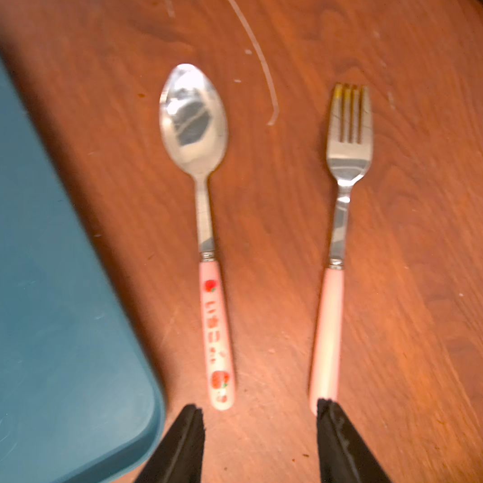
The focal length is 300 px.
- The round spoon at (x=192, y=106): offset from the fingertips, in the hand frame (inches)?
- 1.6 inches to the left, 3.1 inches up, 4.6 inches forward
- From the wrist camera, does the blue tray at (x=5, y=399) show up left or right of the gripper?
- left
- So how far away from us is the blue tray at (x=5, y=399) in this picture (inches)?
- 7.0 inches
